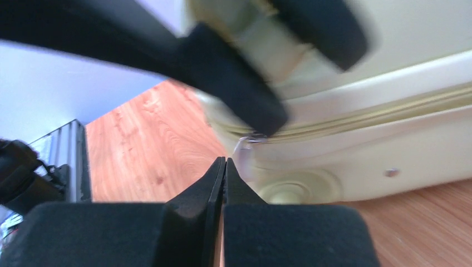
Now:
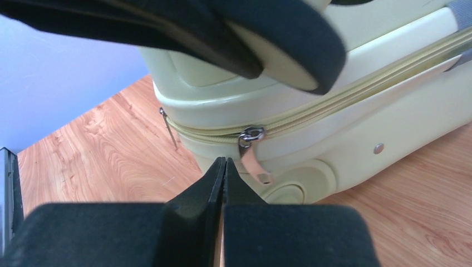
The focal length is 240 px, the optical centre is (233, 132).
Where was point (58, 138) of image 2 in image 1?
[119, 114]
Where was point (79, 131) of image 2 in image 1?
[137, 109]
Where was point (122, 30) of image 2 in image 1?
moved
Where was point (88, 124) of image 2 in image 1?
[145, 103]
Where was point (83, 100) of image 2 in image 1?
[141, 81]
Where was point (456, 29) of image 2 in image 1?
out of view
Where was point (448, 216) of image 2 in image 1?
out of view
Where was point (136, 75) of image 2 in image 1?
hidden
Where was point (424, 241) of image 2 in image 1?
out of view
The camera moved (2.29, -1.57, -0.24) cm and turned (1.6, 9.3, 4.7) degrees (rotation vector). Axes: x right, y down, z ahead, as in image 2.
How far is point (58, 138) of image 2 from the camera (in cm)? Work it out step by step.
Same point in image 1: (119, 114)
Lens distortion: small
Corrected for the turn = (119, 114) rotated by (-1.6, -9.3, -4.7) degrees = (66, 131)
Shift in x = 66 − 58 = 8 px, too small to triangulate
Depth ≈ 55.4 cm
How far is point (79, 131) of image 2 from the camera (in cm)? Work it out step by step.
Same point in image 1: (137, 109)
Lens distortion: small
Corrected for the turn = (137, 109) rotated by (-1.6, -9.3, -4.7) degrees = (87, 124)
Shift in x = 87 − 79 = 8 px, too small to triangulate
Depth ≈ 55.1 cm
